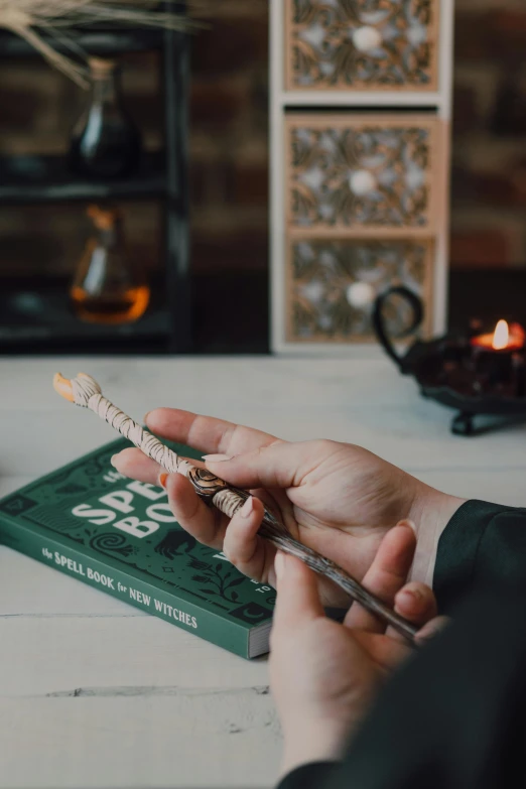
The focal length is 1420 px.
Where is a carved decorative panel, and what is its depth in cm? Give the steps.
Pixel: (361, 171)
Edge pixels: (288, 171), (435, 171)
Apparent span = 435 − 288 = 147 px
Physical span ≈ 15.5 cm
Distance = focal length × physical span ÷ apparent span = 1420 × 15.5 ÷ 147 = 149.7 cm
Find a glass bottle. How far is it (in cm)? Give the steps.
Pixel: (105, 129)
Edge pixels: (105, 59), (105, 177)
Apparent span = 177 − 59 = 118 px
Physical span ≈ 12.6 cm
Distance = focal length × physical span ÷ apparent span = 1420 × 12.6 ÷ 118 = 151.6 cm
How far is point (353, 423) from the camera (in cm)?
133.8
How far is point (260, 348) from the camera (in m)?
1.561
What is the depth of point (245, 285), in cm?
175.0
